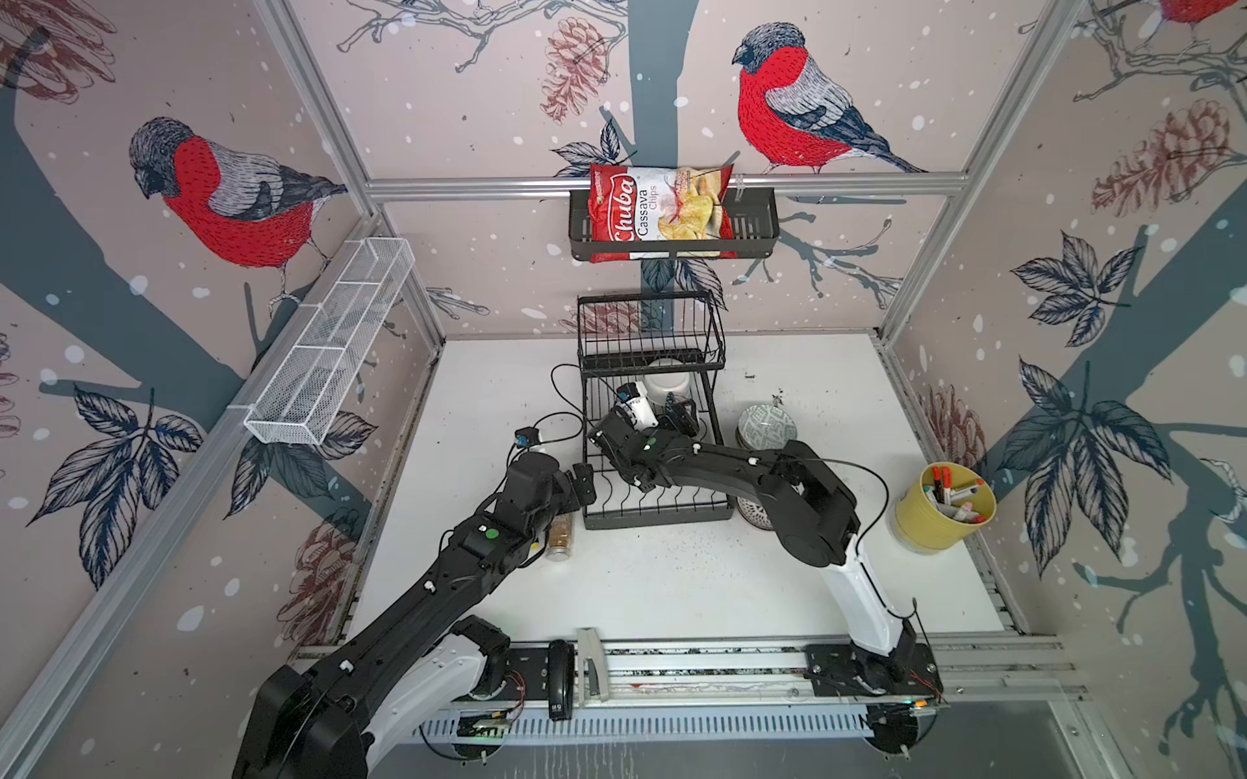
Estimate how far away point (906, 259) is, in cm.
110.6
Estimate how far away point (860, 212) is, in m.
1.02
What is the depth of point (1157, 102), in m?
0.60
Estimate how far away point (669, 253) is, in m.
0.91
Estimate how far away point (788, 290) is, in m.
1.20
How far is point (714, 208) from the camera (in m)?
0.89
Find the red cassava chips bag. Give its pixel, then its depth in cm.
(627, 204), 89.3 cm
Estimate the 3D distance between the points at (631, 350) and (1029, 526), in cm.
83.6
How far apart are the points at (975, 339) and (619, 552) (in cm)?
81.4
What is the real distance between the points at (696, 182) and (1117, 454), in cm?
76.0
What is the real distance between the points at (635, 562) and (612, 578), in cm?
5.0
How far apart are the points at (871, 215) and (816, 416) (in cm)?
45.4
